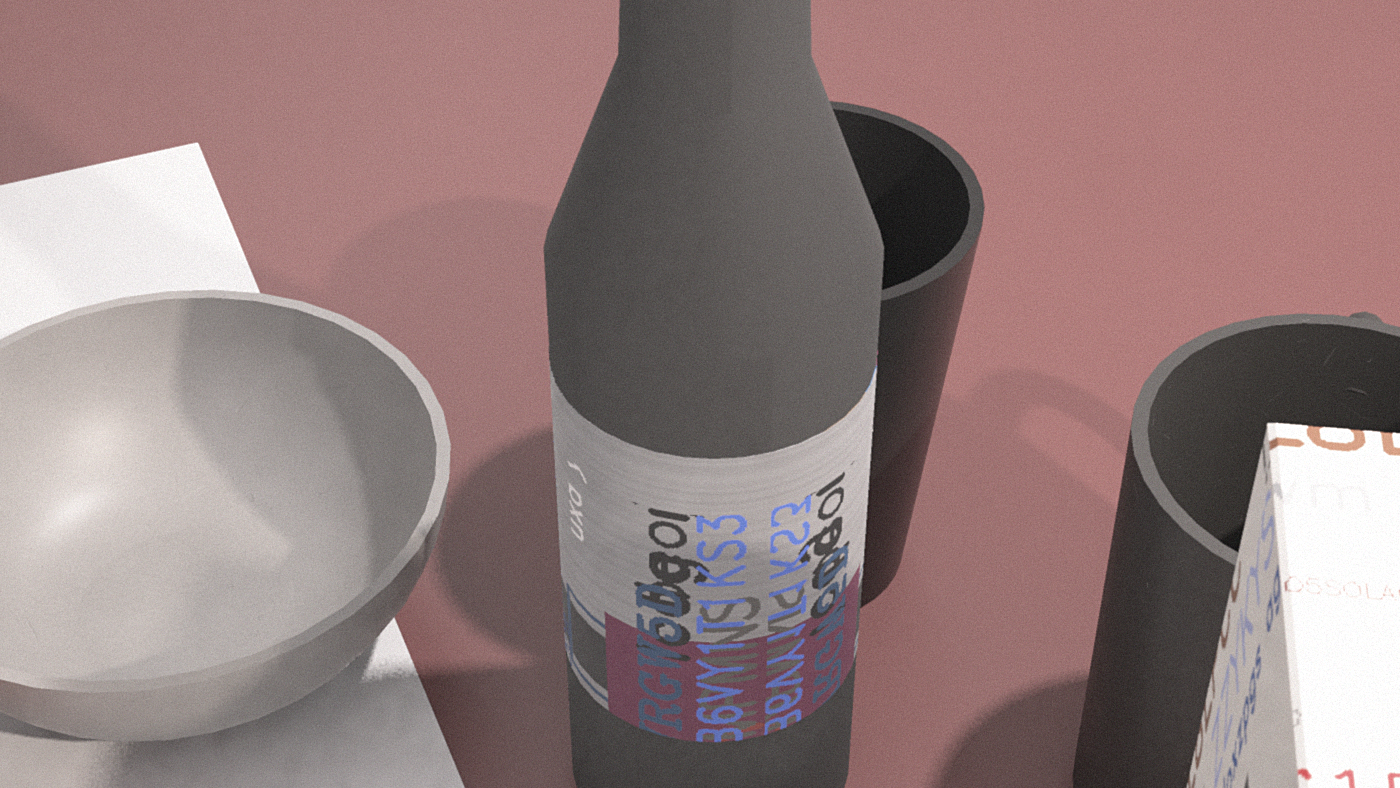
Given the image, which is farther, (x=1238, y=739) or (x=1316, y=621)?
(x=1238, y=739)

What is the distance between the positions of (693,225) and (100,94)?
0.366 m

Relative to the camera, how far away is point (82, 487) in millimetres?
537

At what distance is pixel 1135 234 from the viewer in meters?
0.632

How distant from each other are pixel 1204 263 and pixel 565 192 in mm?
280

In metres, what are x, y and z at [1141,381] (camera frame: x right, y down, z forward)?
(0.114, -0.003, 0.585)

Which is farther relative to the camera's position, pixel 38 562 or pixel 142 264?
pixel 142 264

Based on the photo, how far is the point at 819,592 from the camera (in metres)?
0.427

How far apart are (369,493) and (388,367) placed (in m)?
0.031

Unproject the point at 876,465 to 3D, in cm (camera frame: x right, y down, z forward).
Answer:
(3.8, 1.5, 48.7)

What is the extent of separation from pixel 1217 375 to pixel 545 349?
0.670 ft

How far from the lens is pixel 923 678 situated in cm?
50.9

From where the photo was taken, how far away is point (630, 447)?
0.397 metres

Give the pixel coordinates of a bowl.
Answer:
(204, 508)

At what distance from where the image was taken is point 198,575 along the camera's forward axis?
1.721 feet

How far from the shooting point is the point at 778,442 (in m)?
0.394

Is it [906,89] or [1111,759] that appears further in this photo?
[906,89]

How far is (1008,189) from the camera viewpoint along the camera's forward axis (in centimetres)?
64.8
